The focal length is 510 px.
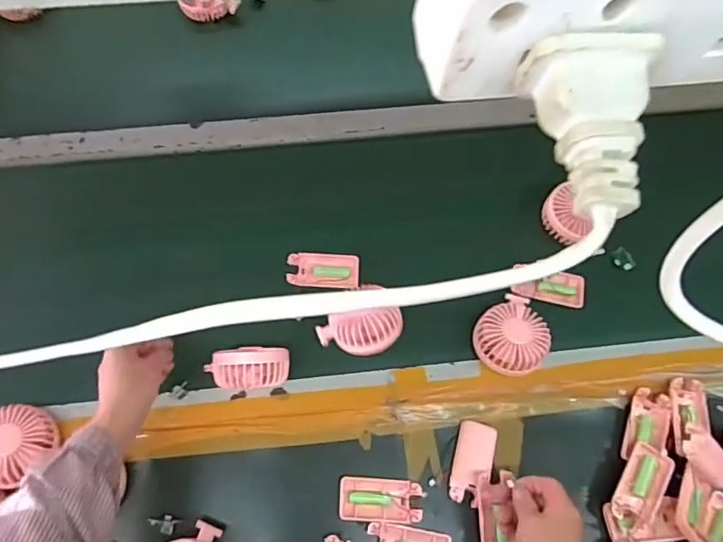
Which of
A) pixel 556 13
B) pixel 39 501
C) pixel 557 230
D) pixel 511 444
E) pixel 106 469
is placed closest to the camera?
pixel 556 13

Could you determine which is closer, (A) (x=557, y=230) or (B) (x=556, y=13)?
(B) (x=556, y=13)

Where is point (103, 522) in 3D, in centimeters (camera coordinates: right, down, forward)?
(-20.7, 20.1, 39.0)

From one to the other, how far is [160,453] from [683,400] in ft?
2.155

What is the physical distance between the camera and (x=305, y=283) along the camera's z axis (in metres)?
0.690

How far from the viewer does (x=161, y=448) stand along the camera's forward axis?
0.603 meters

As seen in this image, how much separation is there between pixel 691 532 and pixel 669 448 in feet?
0.316

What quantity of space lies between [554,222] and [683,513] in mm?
380

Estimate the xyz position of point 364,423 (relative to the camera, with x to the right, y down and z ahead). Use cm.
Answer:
(0.2, 18.9, 63.2)

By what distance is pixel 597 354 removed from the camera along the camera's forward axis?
0.669 m

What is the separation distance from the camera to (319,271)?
2.269ft

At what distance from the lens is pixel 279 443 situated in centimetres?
64.5

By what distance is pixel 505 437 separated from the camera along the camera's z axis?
0.659 meters

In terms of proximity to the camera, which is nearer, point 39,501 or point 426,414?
point 39,501

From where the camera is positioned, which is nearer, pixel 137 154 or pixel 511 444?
pixel 511 444

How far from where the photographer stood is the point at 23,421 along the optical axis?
551 millimetres

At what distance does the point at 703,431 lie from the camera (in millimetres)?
635

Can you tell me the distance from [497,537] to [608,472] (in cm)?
16.7

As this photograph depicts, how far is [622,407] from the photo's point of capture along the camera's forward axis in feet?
2.233

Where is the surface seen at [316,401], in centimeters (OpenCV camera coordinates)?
(-5.7, 16.3, 63.2)

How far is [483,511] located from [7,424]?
55.2 cm

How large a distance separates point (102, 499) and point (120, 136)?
1.789 ft

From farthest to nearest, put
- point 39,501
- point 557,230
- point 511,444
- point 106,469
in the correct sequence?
point 557,230 > point 511,444 > point 106,469 > point 39,501
